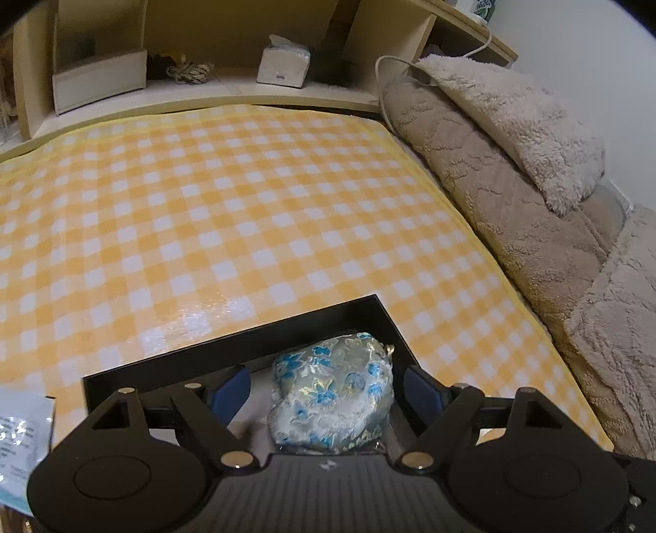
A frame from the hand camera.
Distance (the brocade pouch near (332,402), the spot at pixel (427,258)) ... 242 millimeters.
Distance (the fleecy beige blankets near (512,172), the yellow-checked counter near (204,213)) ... 463 millimeters.
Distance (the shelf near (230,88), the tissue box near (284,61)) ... 117 millimeters.
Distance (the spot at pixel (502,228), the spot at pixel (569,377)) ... 239 millimeters.
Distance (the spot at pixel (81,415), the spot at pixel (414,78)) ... 720 millimeters.
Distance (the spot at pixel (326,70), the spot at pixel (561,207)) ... 548 millimeters.
